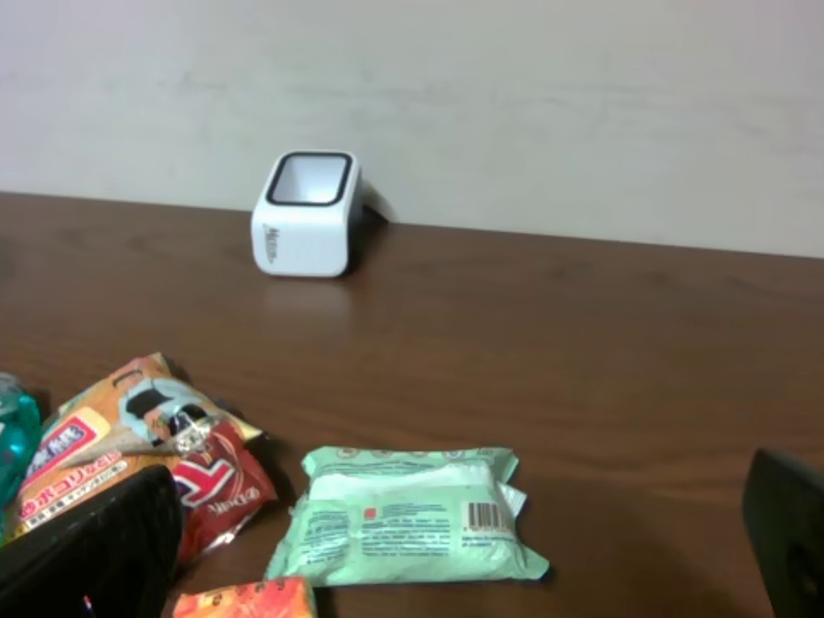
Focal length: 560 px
Query: From the wrist camera's point of view, how high or low is the teal pack at (404, 515) relative to the gripper's aim? Answer in cm.
Result: down by 12.2 centimeters
Query: In the approach direction, what's the distance between the fingertips and the teal pack at (404, 515)? Answer in cm.
Result: about 12.1 centimeters
Query: lateral delta fingertips to the teal pack at (404, 515)
Answer in cm.
Result: left by 2.2 centimeters
